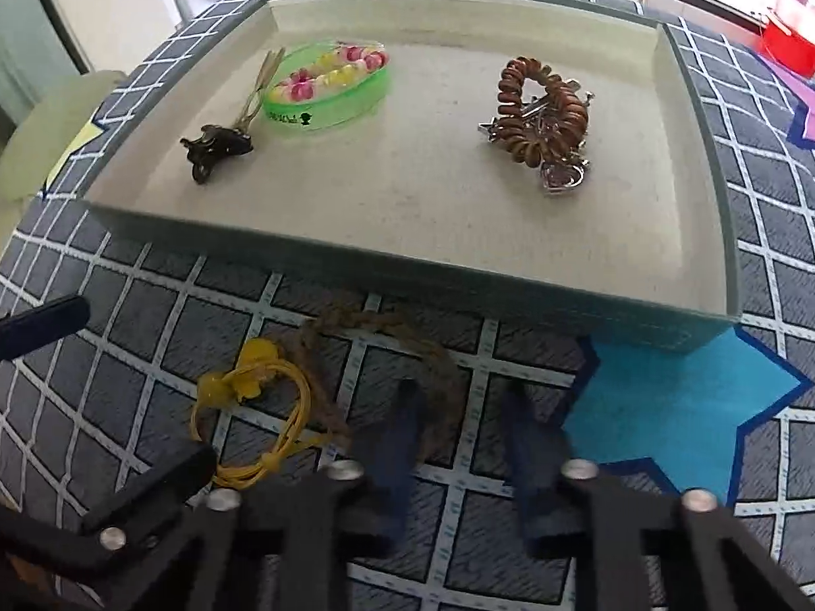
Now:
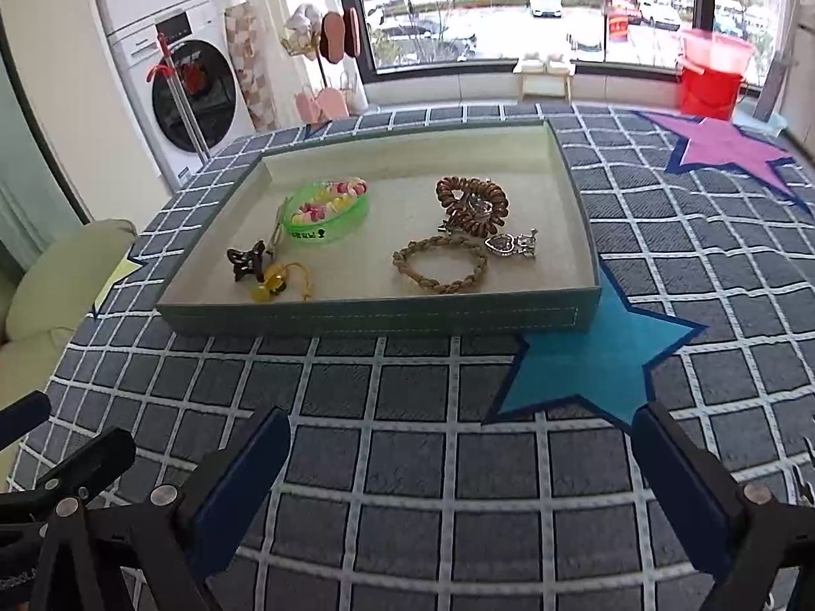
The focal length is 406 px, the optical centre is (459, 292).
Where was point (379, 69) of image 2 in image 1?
out of view
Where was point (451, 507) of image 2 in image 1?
[436, 597]
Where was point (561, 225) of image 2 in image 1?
[663, 174]
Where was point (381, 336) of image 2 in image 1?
[374, 294]
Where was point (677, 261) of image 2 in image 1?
[797, 274]
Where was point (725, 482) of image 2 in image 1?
on the gripper
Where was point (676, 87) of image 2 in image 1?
[756, 37]
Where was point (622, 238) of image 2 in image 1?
[740, 215]
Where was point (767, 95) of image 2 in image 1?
out of view
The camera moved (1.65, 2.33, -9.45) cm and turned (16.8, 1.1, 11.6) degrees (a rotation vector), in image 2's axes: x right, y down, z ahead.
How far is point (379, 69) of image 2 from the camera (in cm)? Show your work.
Same point in image 1: out of view, so can't triangulate
Estimated depth ≈ 191.9 cm
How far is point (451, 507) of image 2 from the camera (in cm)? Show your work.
Same point in image 1: (436, 597)
Lens distortion: too large to triangulate
Estimated depth ≈ 16.3 cm
